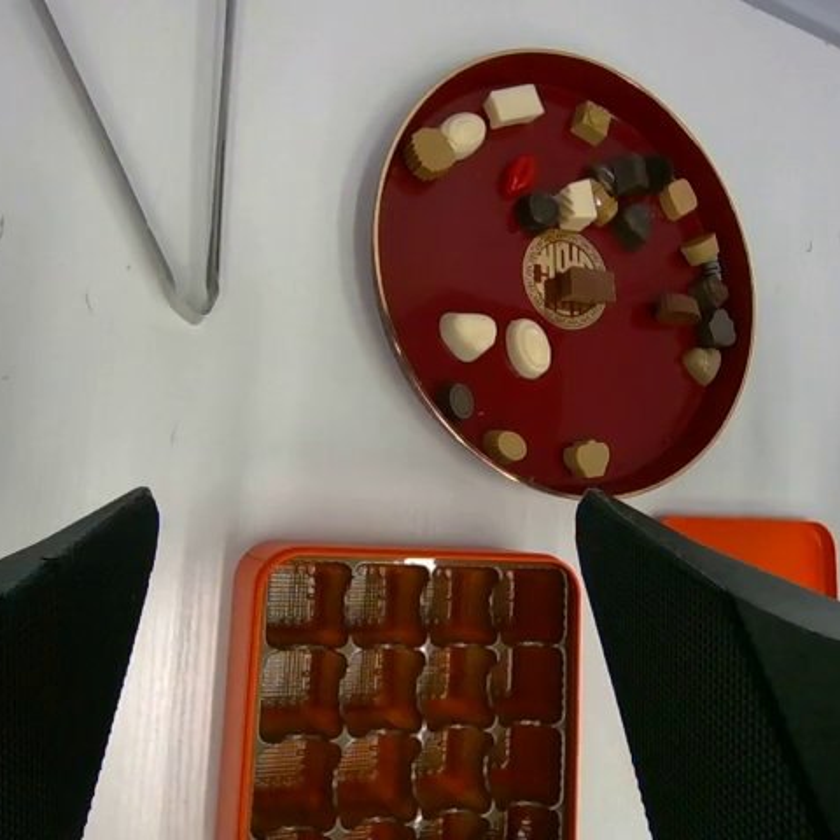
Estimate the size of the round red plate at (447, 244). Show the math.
Real size ≈ 29.6 cm
Edges: (564, 55), (564, 494)
Size in the image = 494 - 55 = 439 px
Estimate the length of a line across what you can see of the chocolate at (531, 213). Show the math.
Real size ≈ 2.9 cm
Edges: (515, 213), (559, 213)
Size in the image = 559 - 515 = 44 px
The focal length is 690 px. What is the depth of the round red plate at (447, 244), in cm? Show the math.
Depth = focal length * real size / size in the image = 690 * 29.6 / 439 = 46.5 cm
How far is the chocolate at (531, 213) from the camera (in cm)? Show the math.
Depth = focal length * real size / size in the image = 690 * 2.9 / 44 = 45.5 cm
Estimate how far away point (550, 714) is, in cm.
38.0
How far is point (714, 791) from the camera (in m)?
0.092
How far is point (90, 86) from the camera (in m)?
0.370
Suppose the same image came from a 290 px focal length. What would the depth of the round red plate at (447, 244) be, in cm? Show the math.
Depth = focal length * real size / size in the image = 290 * 29.6 / 439 = 19.6 cm
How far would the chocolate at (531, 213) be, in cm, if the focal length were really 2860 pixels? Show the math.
Depth = focal length * real size / size in the image = 2860 * 2.9 / 44 = 188.5 cm
